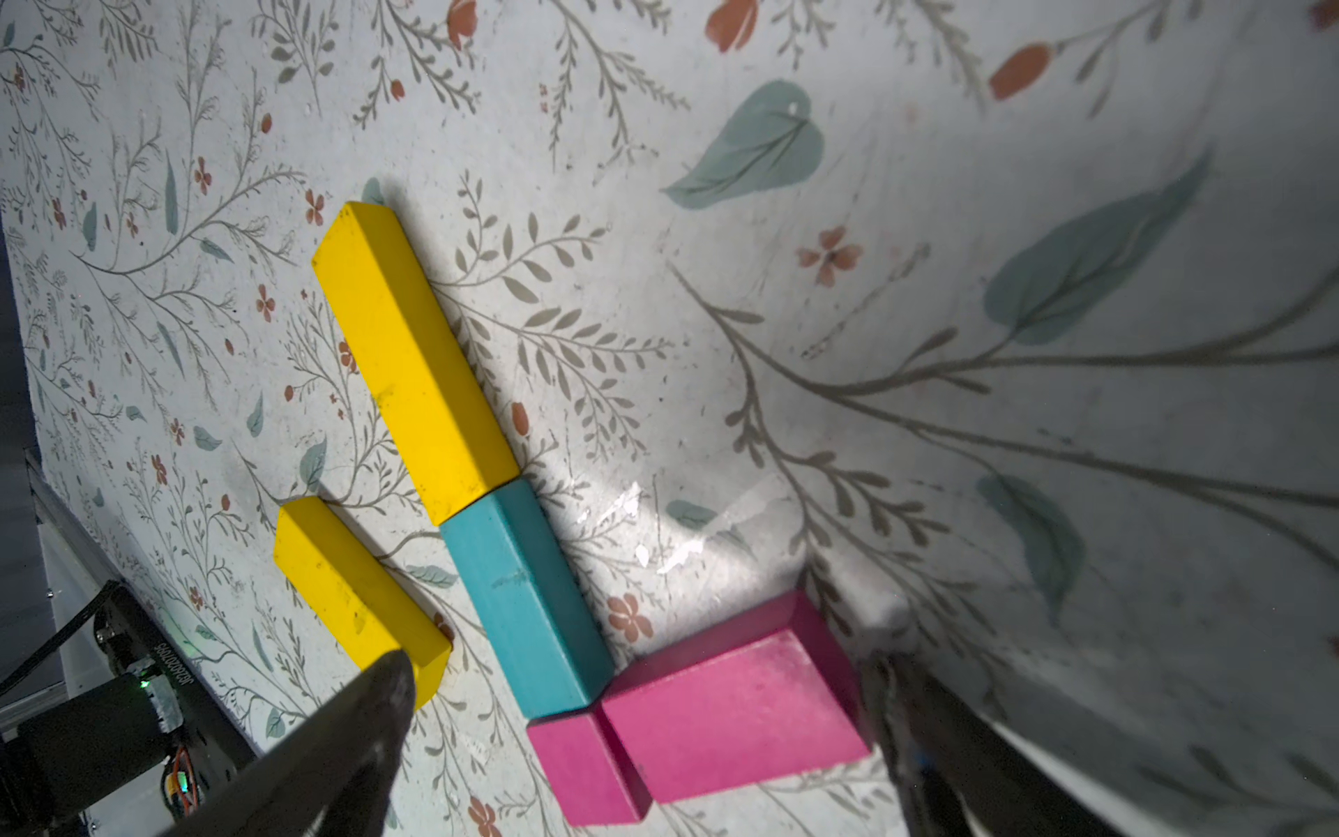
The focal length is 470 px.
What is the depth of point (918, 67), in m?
0.083
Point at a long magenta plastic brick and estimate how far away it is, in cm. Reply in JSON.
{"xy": [731, 713], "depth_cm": 10.6}
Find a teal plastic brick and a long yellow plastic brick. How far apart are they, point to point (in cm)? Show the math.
Teal plastic brick: pixel (525, 593), depth ≈ 13.0 cm
Long yellow plastic brick: pixel (413, 363), depth ≈ 13.5 cm
Difference in the image plane ≈ 6.9 cm
Depth difference = 13.5 - 13.0 = 0.5 cm
Total distance = sqrt(difference in the image plane^2 + depth difference^2) = sqrt(6.9^2 + 0.5^2) = 6.9 cm
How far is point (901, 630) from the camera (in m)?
0.101
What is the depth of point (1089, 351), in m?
0.079
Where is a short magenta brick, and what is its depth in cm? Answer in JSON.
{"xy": [583, 768], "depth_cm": 13.1}
